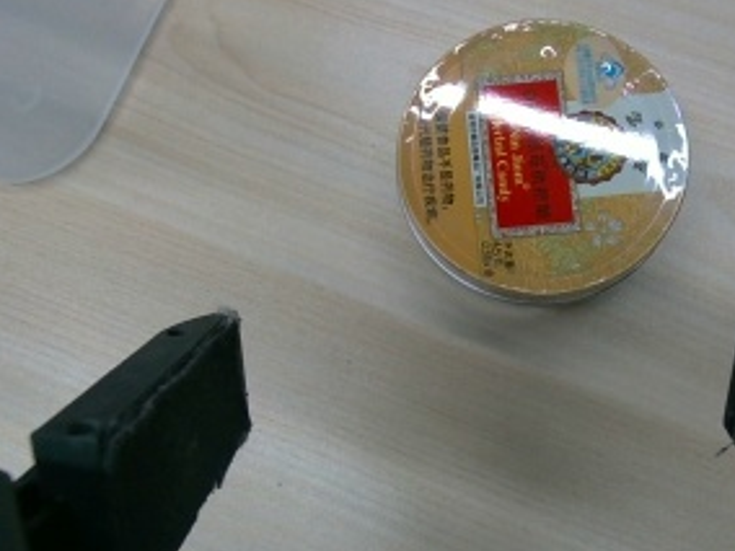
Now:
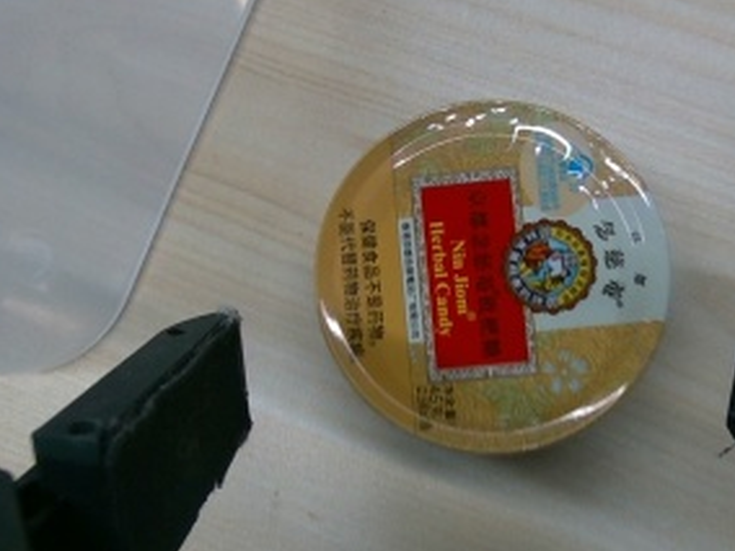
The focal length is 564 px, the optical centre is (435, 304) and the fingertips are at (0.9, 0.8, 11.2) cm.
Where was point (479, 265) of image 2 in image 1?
[532, 146]
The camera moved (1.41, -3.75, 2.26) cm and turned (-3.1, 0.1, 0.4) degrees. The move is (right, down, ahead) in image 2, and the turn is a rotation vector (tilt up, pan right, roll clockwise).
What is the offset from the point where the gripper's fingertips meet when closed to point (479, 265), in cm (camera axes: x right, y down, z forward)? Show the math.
Match in image 1: (532, 146)
Lens distortion: small
With the camera's turn undone = (532, 146) rotated by (3.1, -0.1, -0.4) degrees = (531, 112)
Parallax in y = 112 - 265 = -153 px
Pixels from centre = 112 - 304 = -192 px
Depth = (focal length × move down - pixels from centre × move ahead) / parallax = (564 × (-3.75) - (-192) × 2.26) / (-153) = (-2115 - (-433.92)) / (-153) = -1681.08 / (-153) = 11.0 cm
Right of the camera = (x - centre x) × depth / focal length = (479 - 435) × 11.0 / 564 = 0.9 cm
Down from the camera = (y - centre y) × depth / focal length = (265 - 304) × 11.0 / 564 = -0.8 cm
Offset = (right, down, depth) - fingertips = (0.9, -0.8, 11.0) - (0.9, 0.8, 11.2) = (0.0, -1.6, -0.2) cm
Between the fingers? maybe
